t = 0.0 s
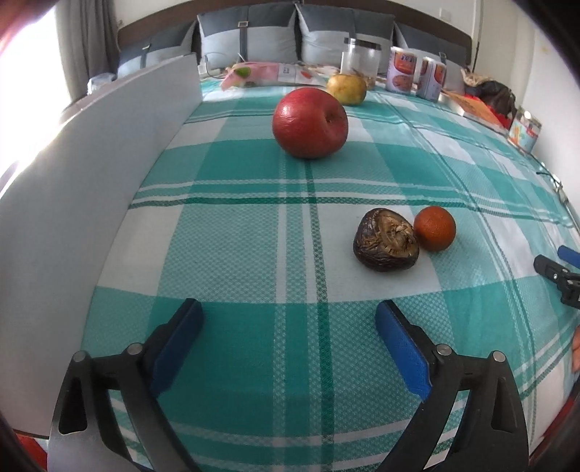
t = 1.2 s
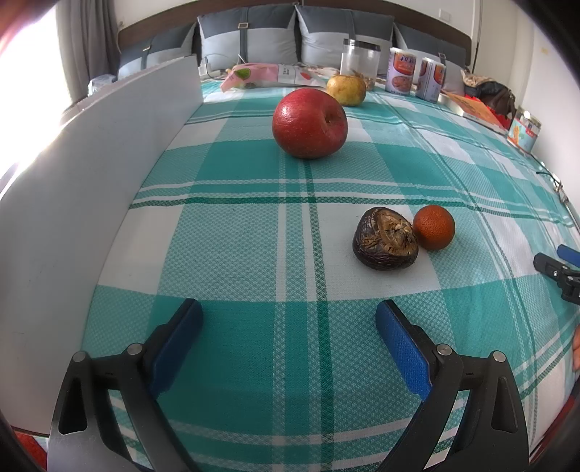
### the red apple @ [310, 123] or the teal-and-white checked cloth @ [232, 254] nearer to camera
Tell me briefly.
the teal-and-white checked cloth

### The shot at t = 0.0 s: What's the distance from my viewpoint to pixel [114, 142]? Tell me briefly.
Approximately 5.2 inches.

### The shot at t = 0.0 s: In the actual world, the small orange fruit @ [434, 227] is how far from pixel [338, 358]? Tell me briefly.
approx 3.9 inches

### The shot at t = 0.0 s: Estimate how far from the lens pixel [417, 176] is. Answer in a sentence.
I'd estimate 7.3 inches.

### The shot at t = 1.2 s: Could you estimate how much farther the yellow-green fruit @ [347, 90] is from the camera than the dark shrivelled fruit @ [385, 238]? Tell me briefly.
About 6.3 inches.

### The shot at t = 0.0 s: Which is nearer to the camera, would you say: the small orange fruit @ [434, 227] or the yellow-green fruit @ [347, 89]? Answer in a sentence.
Pretty sure it's the small orange fruit.

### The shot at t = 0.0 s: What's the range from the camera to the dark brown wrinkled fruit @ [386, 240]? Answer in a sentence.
That's 4.6 inches.

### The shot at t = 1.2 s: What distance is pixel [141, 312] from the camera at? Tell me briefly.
Close to 4.3 inches.

